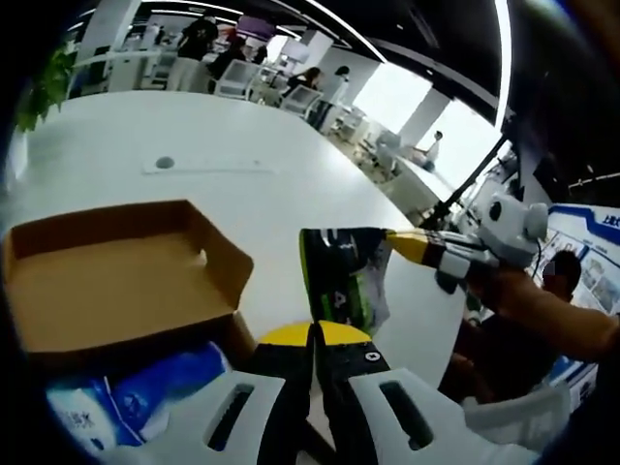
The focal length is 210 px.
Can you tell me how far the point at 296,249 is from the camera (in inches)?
12.71

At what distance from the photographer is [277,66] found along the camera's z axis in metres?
2.659

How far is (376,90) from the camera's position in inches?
169.58

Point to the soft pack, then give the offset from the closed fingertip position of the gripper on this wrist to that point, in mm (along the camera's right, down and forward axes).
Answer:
[341,276], offset (23, -13, 44)

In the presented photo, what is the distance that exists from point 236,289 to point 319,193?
37.9cm

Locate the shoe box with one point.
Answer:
[116,281]

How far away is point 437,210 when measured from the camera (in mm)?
814

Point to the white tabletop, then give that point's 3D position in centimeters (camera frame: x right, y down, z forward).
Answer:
(242, 145), at (-18.9, -21.9, 46.7)

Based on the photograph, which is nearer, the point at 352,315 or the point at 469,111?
the point at 352,315

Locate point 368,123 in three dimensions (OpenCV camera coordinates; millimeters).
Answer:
(1224, -2563, 4274)

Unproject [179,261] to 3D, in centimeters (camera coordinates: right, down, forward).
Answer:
(-12.8, 2.7, 16.0)

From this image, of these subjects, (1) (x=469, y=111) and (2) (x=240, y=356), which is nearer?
(2) (x=240, y=356)

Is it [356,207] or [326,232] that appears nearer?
[326,232]

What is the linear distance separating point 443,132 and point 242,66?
13.770 feet

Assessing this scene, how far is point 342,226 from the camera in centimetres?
43.5

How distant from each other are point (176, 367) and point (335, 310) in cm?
13.6

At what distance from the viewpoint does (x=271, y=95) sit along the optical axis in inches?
105.85

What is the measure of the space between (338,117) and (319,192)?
4492mm

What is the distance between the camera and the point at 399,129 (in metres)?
4.244

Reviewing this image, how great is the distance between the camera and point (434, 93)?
3.450 metres
